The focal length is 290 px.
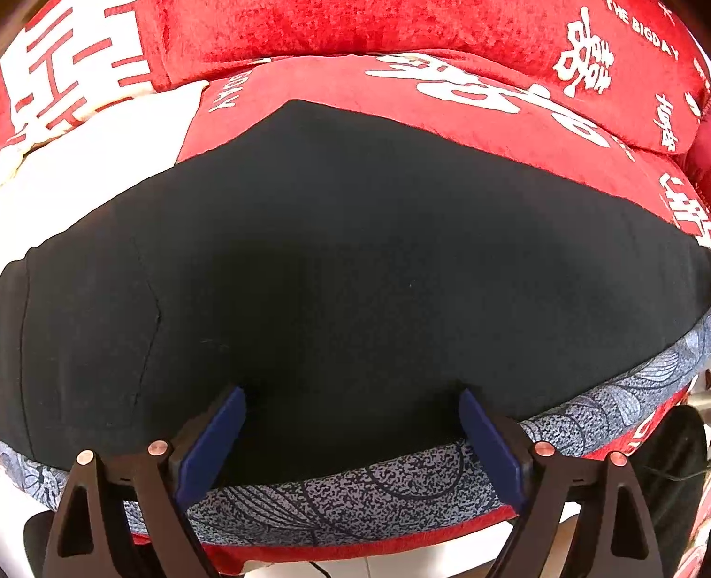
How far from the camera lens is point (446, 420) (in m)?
0.099

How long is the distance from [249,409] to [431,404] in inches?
2.74

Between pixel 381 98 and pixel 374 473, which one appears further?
pixel 381 98

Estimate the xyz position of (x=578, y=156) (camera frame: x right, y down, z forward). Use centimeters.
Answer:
(23.4, -14.4, 21.2)

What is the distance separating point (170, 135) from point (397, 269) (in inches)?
10.08

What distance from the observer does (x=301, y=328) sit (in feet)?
0.362

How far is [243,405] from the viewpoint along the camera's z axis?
3.74 inches

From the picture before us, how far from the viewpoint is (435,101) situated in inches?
8.79

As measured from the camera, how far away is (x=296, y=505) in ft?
0.275

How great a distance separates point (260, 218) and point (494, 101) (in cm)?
28.6

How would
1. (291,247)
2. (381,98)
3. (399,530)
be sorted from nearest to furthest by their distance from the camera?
(399,530) < (291,247) < (381,98)

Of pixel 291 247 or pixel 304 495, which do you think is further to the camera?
pixel 291 247

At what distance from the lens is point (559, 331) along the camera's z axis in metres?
0.113

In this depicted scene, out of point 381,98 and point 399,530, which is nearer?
point 399,530

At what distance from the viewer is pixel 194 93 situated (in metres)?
0.251

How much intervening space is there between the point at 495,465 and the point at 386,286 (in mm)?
79

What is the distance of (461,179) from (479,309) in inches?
2.78

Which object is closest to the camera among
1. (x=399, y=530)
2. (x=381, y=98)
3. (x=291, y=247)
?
(x=399, y=530)

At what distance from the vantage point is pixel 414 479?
0.089 metres

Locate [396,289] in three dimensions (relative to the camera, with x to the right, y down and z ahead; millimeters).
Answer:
(17, 0, 117)

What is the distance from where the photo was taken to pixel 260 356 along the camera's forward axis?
0.349ft

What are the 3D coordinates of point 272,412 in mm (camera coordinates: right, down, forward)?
(-31, 46, 99)

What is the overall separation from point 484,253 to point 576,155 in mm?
230
